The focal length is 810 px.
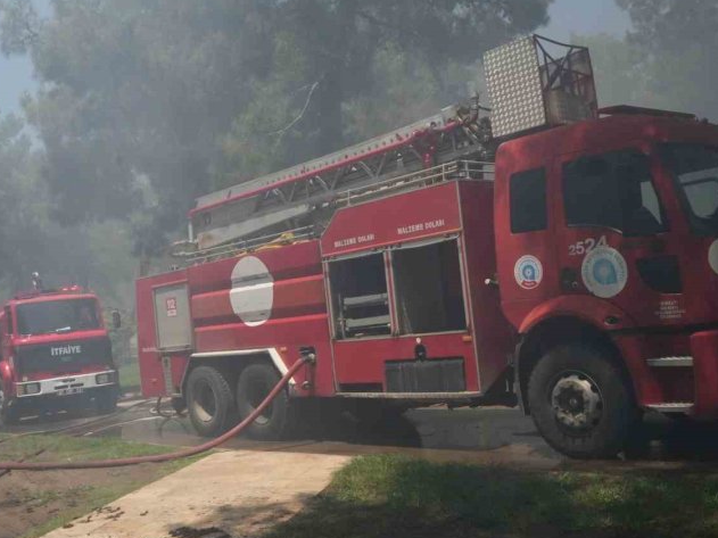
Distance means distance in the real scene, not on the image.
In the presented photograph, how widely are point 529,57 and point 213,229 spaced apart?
634cm

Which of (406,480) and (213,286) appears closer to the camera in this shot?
(406,480)

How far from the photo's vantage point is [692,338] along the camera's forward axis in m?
6.80

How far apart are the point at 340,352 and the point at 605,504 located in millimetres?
4706

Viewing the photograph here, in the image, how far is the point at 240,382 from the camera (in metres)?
11.6

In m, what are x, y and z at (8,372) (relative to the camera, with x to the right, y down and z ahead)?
(-7.48, 2.21, 16.88)

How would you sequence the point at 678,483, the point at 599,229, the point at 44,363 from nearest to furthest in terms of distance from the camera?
the point at 678,483 < the point at 599,229 < the point at 44,363

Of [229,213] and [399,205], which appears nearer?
[399,205]

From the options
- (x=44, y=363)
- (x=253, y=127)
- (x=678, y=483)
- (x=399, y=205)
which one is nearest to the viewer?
(x=678, y=483)

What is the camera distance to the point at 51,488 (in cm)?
900

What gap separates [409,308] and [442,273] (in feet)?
1.89

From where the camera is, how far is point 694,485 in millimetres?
6091

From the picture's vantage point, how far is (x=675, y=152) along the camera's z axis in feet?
24.7

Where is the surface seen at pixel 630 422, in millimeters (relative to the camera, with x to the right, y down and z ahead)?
(2383, 1348, 7249)

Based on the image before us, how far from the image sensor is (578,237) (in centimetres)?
757

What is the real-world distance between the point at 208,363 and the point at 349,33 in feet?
45.7

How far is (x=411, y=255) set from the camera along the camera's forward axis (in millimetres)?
9224

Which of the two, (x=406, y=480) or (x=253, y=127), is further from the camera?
(x=253, y=127)

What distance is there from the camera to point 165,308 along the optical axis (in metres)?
13.2

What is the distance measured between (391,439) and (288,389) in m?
1.56

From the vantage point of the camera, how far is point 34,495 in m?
8.71

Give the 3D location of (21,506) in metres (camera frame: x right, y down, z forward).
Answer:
(-3.52, 2.48, 8.26)

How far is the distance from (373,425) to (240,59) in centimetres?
1500
